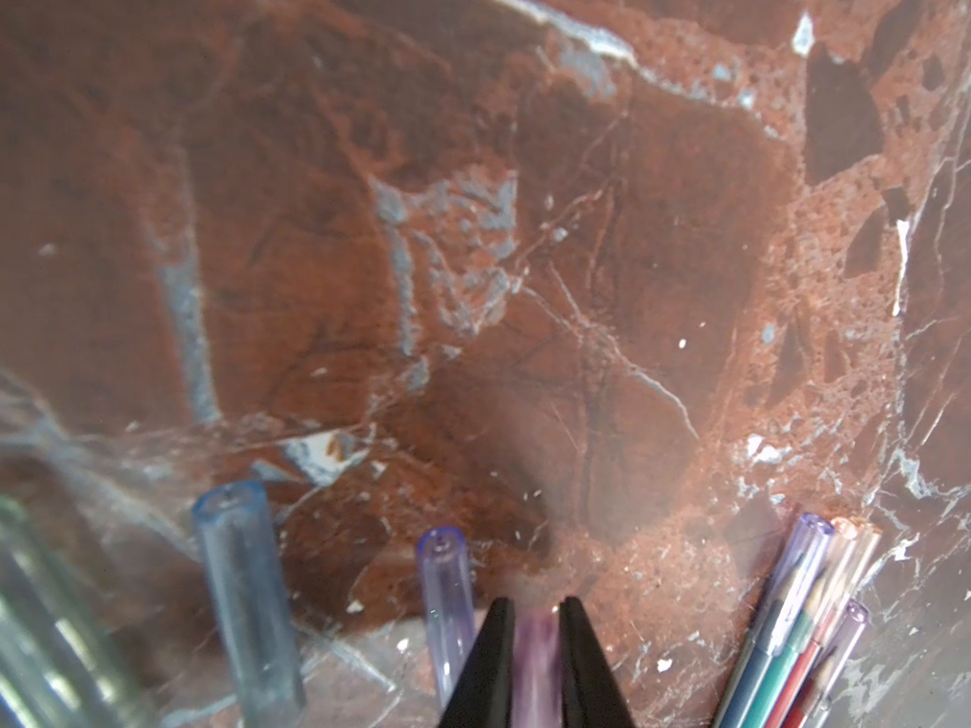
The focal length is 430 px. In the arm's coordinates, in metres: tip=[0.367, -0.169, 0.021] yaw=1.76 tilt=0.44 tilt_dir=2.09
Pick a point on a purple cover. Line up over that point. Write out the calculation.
Purple cover: at (537, 663)
Going straight down, the gripper lands at: (520, 589)
Offset right in the image ≈ 0.001 m
Offset up in the image ≈ -0.015 m
Image right, in the arm's axes = (cos(yaw), sin(yaw)) = (cos(1.76), sin(1.76)) = (-0.188, 0.982)
Image up, in the arm's axes = (-sin(yaw), cos(yaw)) = (-0.982, -0.188)
Move = offset right * image right + offset up * image up = 0.001 * (-0.188, 0.982) + (-0.015) * (-0.982, -0.188) = (0.015, 0.004) m
New position = tip + move = (0.367, -0.169) + (0.015, 0.004) = (0.382, -0.165) m
Distance to move = sqrt(0.015^2 + 0.004^2) = 0.016 m
Already lined up (within 0.02 m)? 0.016 < 0.02, so yes
